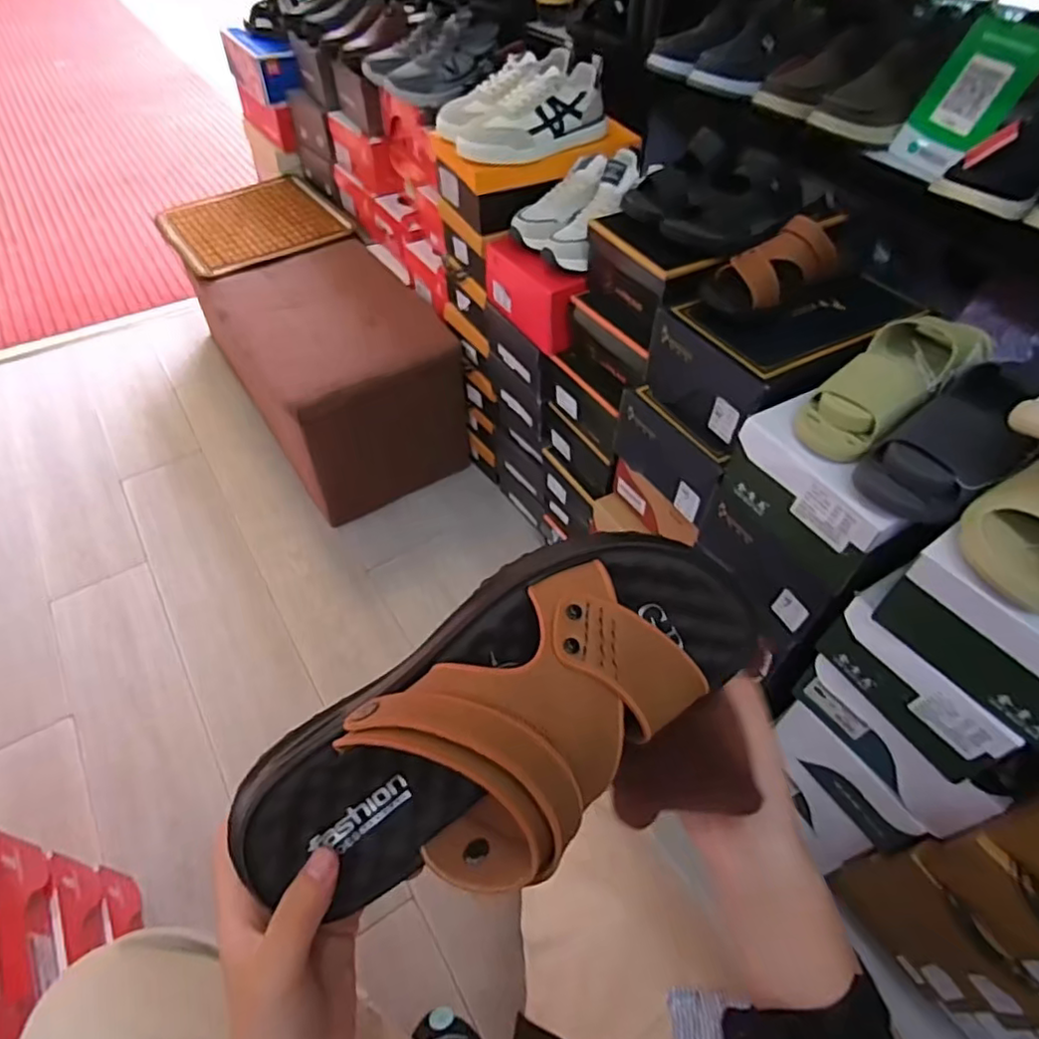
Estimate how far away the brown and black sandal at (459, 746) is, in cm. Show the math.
Opposite edges: (268, 910), (716, 562)
True size ≈ 24.3 cm
Apparent size = sqrt((716 - 268)^2 + (910 - 562)^2) = 567 px
Focal length ≈ 620 px
Distance = focal length * true size / apparent size = 620 * 24.3 / 567 = 26.6 cm
